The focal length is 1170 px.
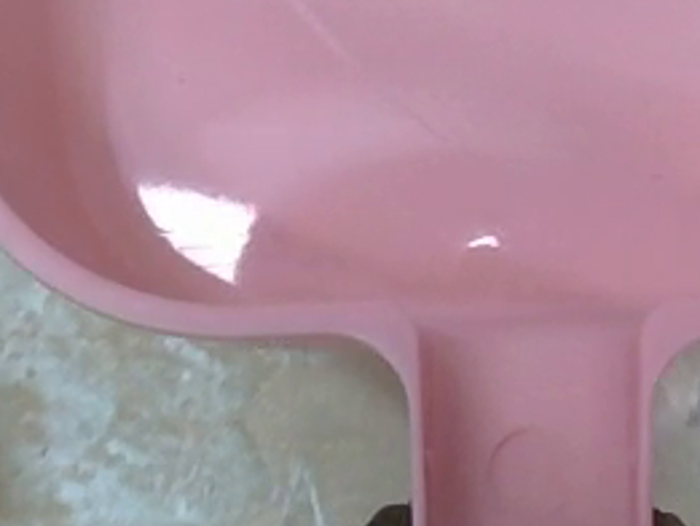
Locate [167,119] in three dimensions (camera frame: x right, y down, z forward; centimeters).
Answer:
(-2.5, -2.0, 17.3)

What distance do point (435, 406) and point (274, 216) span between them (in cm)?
5.5

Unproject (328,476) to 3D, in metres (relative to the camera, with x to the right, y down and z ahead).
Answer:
(-0.003, 0.037, 0.204)

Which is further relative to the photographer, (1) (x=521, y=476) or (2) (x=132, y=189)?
(2) (x=132, y=189)

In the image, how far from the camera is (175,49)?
0.574 feet

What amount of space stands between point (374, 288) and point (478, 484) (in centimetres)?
5.1

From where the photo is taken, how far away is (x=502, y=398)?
0.12m

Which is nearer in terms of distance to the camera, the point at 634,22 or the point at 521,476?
the point at 521,476

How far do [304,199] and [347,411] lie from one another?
0.162ft

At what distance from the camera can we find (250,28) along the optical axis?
0.17m

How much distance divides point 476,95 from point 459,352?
56 mm

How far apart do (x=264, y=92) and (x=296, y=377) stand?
2.17 inches

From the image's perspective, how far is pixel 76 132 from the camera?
0.554 feet

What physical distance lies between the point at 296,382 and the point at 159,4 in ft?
0.22

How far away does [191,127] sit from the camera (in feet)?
0.57

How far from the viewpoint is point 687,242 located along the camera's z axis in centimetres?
16.0

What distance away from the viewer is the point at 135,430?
21.0 centimetres

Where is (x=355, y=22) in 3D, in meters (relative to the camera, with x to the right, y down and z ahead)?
(0.002, -0.034, 0.172)

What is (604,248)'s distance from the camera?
162 millimetres

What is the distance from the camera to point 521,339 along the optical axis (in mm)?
122
